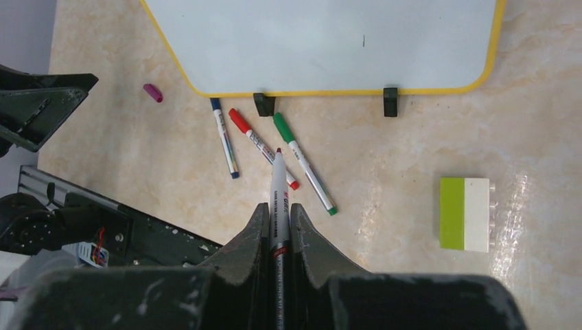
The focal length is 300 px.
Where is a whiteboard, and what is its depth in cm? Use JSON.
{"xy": [300, 47], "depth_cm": 30.2}
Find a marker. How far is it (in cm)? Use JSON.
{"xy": [283, 130], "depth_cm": 36.3}
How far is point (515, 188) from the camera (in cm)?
26.7
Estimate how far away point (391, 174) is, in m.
0.316
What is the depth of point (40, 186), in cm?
64.1
